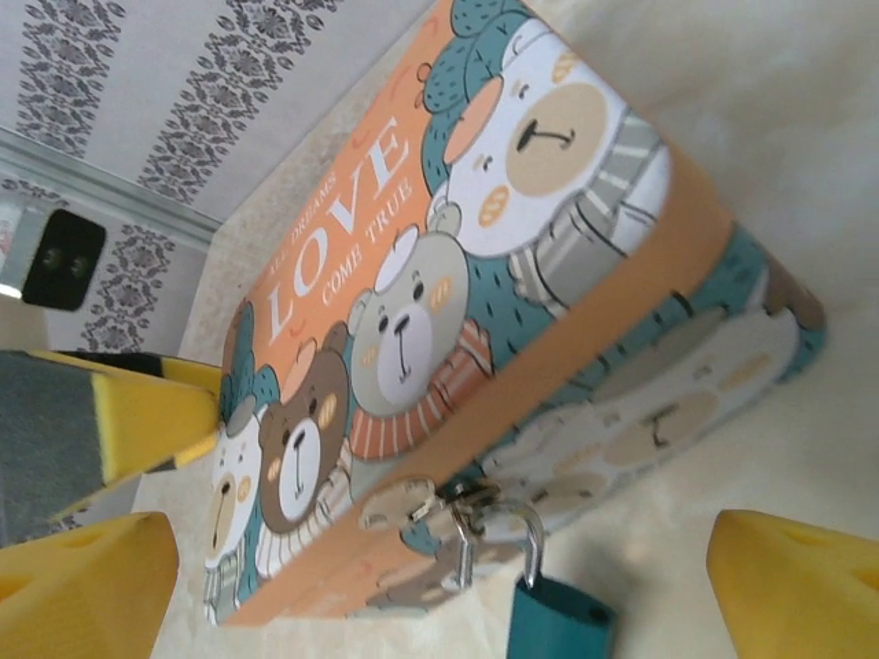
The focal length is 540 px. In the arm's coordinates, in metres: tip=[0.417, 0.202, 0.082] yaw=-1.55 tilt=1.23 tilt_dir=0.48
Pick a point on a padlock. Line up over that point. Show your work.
Padlock: at (556, 621)
Where the gripper would land: (665, 573)
Gap right in the image ≈ -0.019 m
Gap up in the image ≈ -0.010 m
Image right, in the arm's axes = (cos(yaw), sin(yaw)) = (cos(-1.55), sin(-1.55)) = (0.021, -1.000)
Image up, in the arm's axes = (-sin(yaw), cos(yaw)) = (1.000, 0.021)
Move = gap right * image right + gap up * image up = -0.019 * (0.021, -1.000) + (-0.010) * (1.000, 0.021) = (-0.010, 0.019) m
New position = tip + move = (0.417, 0.202) + (-0.010, 0.019) = (0.407, 0.221) m
Distance to move = sqrt((-0.010)^2 + 0.019^2) = 0.021 m
Lined up before the move (within 0.02 m)? 0.021 >= 0.02, so no
